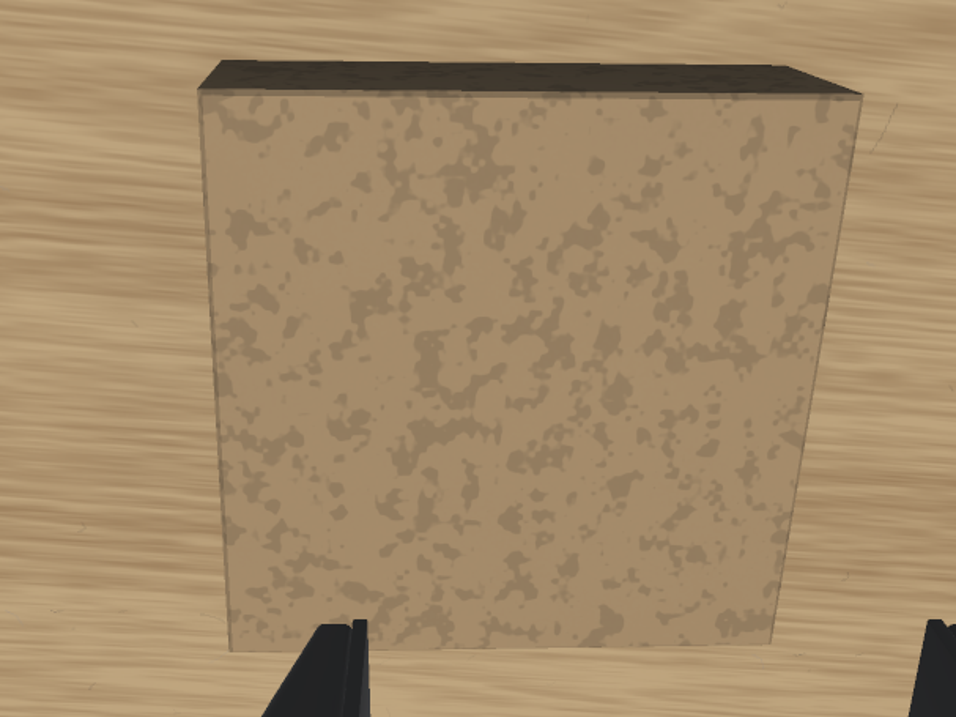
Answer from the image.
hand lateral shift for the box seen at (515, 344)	1.3 cm to the left
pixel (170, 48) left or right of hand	left
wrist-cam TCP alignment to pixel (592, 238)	0.2 cm to the left, then 4.1 cm up
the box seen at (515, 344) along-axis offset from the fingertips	5.1 cm
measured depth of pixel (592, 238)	16.8 cm
